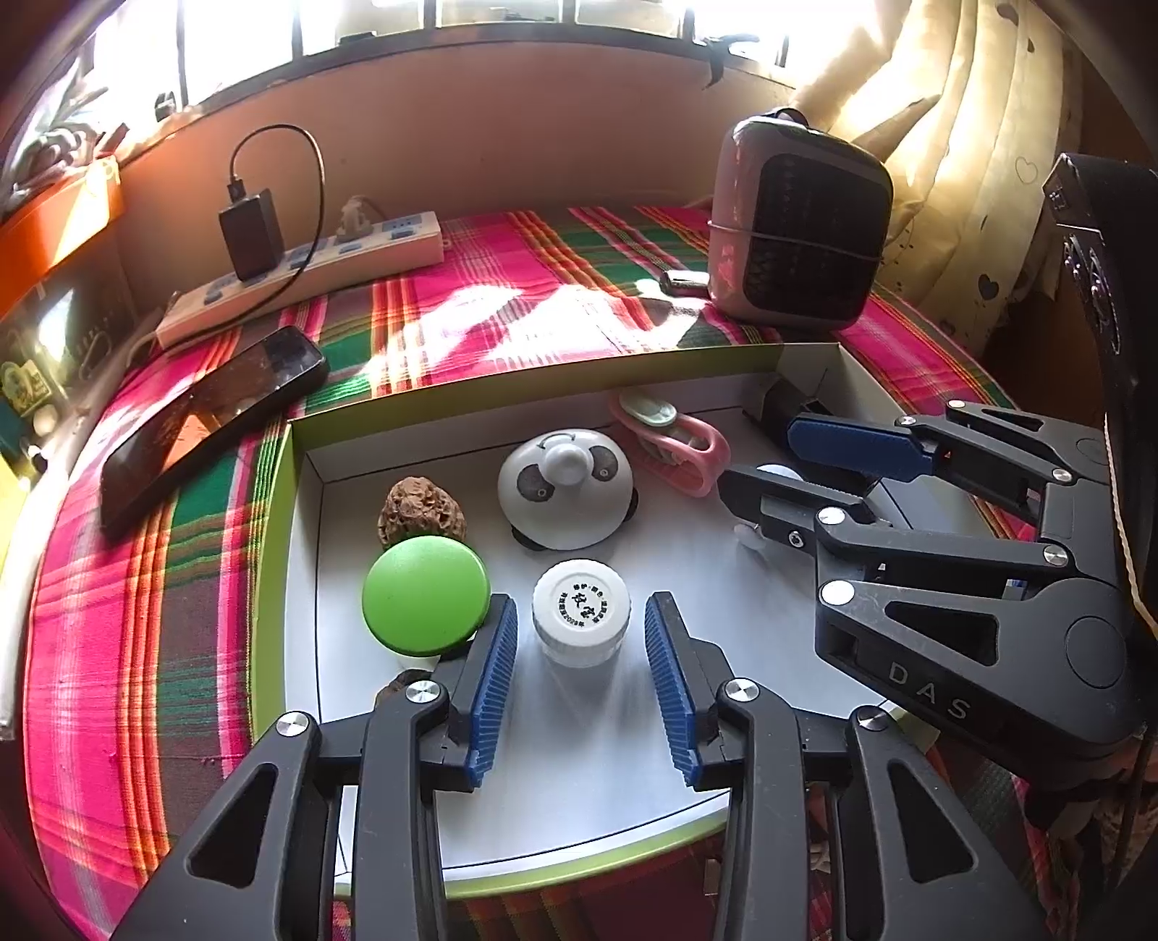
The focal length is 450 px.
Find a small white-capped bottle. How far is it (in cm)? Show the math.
Location: (580, 604)
Edges: (577, 558), (586, 668)
Size in pixels = sqrt((586 - 577)^2 + (668 - 558)^2) = 110 px
Actual size ≈ 3.1 cm
Distance = focal length * actual size / size in pixels = 450 * 3.1 / 110 = 12.7 cm
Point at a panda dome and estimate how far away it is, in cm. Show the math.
Location: (565, 488)
Edges: (497, 498), (632, 483)
Size in pixels = sqrt((632 - 497)^2 + (498 - 483)^2) = 136 px
Actual size ≈ 4.5 cm
Distance = focal length * actual size / size in pixels = 450 * 4.5 / 136 = 14.9 cm
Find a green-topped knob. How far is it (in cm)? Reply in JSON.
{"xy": [425, 594], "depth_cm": 10.2}
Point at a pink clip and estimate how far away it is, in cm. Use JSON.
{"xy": [680, 441], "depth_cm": 15.2}
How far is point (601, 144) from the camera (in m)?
0.375
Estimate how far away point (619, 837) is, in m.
0.092
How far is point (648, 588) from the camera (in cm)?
14.0
